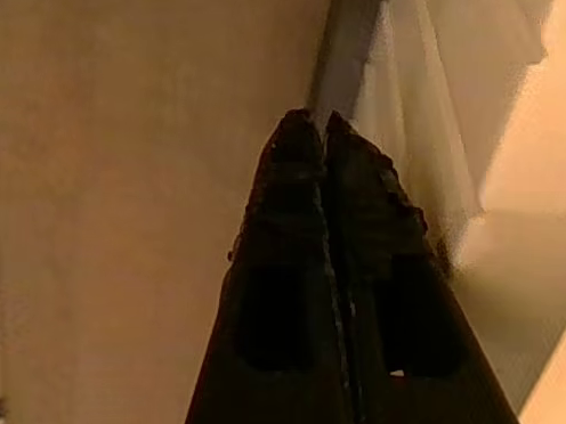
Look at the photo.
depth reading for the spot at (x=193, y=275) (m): 0.62
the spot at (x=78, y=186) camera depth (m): 0.58
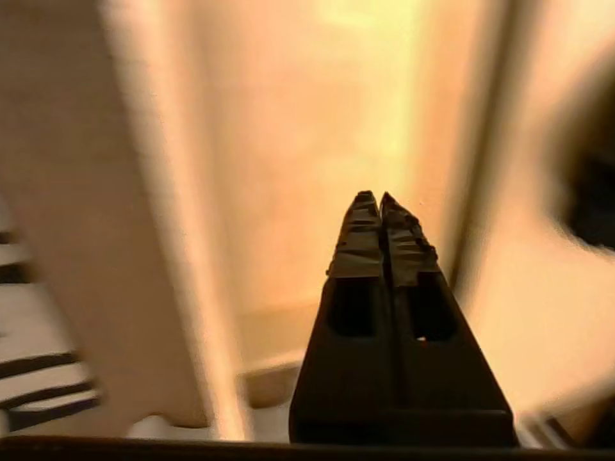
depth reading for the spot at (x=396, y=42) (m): 0.31
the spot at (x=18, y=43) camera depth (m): 0.49
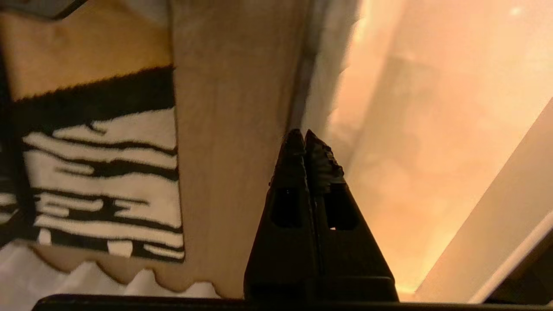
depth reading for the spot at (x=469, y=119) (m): 0.25
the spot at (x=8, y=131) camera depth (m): 0.62
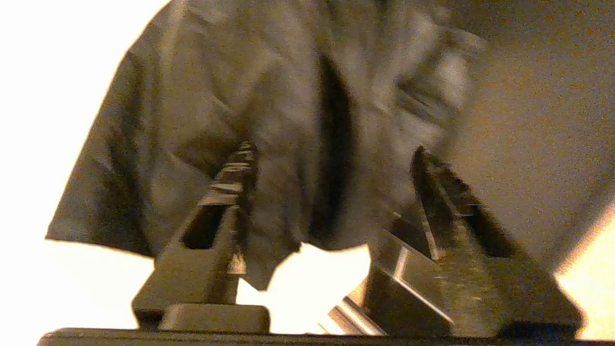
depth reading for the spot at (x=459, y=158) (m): 0.38
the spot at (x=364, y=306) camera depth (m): 0.72
